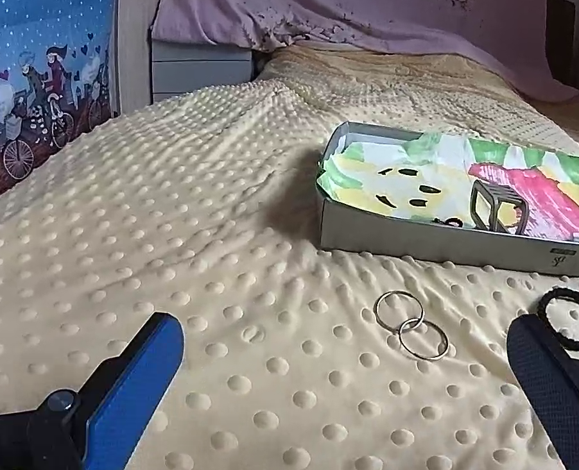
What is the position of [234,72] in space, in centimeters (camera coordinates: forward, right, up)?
(134.6, -21.3, 58.5)

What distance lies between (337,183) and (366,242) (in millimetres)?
94

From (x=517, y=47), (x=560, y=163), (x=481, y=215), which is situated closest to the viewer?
(x=481, y=215)

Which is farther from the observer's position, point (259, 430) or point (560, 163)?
point (560, 163)

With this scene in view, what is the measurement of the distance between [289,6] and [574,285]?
4.685 feet

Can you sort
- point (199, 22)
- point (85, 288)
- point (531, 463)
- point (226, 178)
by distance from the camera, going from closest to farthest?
point (531, 463), point (85, 288), point (226, 178), point (199, 22)

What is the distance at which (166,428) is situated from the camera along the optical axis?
0.485 ft

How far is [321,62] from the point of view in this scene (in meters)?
1.21

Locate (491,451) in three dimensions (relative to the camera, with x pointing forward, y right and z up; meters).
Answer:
(0.141, 0.085, -0.099)

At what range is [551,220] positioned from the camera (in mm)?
335

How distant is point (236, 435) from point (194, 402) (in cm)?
2.4

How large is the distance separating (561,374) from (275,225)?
23.8 cm

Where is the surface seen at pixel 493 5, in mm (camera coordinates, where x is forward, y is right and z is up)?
(1360, 875, 1016)

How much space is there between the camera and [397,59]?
121.9cm

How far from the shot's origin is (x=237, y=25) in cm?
125.2

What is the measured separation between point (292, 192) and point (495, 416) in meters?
0.25

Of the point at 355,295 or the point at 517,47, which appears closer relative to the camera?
the point at 355,295

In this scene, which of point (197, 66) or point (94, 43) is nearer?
point (94, 43)

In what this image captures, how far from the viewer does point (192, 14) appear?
1264 millimetres

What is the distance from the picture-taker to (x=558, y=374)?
0.07m

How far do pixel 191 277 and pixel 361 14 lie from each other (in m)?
1.43

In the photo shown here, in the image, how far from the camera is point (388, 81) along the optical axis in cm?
102.6

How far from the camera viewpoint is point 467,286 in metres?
0.24
